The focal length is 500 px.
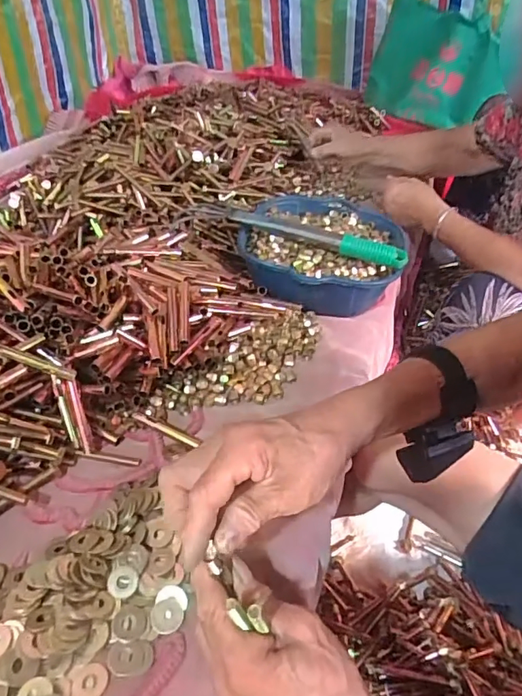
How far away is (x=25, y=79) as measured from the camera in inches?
46.66

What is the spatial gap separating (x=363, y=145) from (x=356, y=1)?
0.653 meters

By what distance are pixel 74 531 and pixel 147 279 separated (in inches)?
11.38

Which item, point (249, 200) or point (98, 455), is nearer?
point (98, 455)

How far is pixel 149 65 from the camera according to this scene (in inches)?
57.35

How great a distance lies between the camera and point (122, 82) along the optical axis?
147.1 centimetres

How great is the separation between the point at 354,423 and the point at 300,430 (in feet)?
0.137

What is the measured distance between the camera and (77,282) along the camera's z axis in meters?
0.562

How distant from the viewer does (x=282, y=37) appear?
4.635ft

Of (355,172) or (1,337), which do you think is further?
(355,172)

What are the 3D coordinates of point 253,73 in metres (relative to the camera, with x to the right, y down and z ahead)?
(-0.022, -0.788, 1.455)

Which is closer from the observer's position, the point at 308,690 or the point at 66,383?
the point at 308,690

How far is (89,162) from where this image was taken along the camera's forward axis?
3.002 feet

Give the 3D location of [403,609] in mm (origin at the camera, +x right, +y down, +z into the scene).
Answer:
(221, 406, 769)

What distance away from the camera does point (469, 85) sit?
1.240 m

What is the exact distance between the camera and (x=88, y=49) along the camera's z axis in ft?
4.451

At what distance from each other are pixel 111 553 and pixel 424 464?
10.70 inches

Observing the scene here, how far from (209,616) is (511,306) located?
0.611 metres

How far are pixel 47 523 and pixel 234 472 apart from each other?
0.241 meters

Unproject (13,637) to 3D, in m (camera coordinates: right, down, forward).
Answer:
(-0.183, 0.214, 0.371)

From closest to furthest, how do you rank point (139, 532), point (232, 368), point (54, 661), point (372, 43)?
point (54, 661)
point (139, 532)
point (232, 368)
point (372, 43)

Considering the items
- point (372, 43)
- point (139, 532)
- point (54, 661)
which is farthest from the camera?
point (372, 43)

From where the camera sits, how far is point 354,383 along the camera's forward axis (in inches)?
23.27
